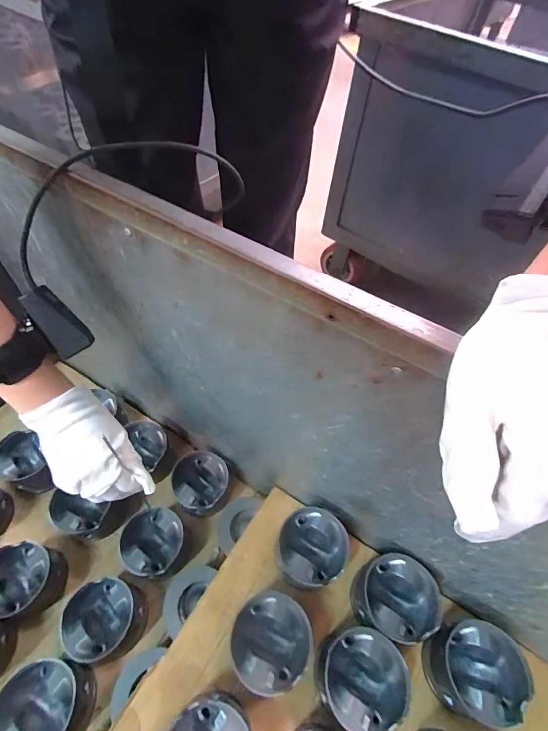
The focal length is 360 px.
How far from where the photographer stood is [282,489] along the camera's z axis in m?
0.56

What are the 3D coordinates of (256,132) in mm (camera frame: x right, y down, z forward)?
(-20, -279, 428)

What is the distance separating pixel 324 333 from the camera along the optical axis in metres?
0.27

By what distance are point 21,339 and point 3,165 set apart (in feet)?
0.63

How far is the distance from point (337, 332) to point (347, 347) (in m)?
0.01

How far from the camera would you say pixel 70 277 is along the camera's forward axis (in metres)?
0.45

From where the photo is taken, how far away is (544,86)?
1.862 ft

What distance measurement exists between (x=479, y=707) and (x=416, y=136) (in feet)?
3.31

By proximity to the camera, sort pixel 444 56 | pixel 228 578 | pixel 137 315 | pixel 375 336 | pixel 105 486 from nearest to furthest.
1. pixel 375 336
2. pixel 105 486
3. pixel 137 315
4. pixel 228 578
5. pixel 444 56

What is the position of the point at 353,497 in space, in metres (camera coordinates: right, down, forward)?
(0.096, 0.159, 0.435)

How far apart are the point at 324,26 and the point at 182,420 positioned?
0.55m

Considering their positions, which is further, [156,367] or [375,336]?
[156,367]

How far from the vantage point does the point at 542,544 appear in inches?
11.60

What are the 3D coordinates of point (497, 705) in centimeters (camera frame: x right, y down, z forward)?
(22.5, 34.3, 36.2)

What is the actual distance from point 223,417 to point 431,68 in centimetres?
76.6

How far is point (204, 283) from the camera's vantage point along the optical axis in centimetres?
31.3

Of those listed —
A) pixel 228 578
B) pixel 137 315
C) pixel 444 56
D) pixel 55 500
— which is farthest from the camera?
pixel 444 56

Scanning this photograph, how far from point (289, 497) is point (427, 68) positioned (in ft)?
2.74

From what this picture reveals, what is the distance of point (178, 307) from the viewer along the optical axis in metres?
0.36

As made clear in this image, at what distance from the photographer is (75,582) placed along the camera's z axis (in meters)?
0.54

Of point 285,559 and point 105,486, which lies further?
point 285,559

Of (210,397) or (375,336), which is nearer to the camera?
(375,336)

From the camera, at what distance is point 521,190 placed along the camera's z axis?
21.7cm
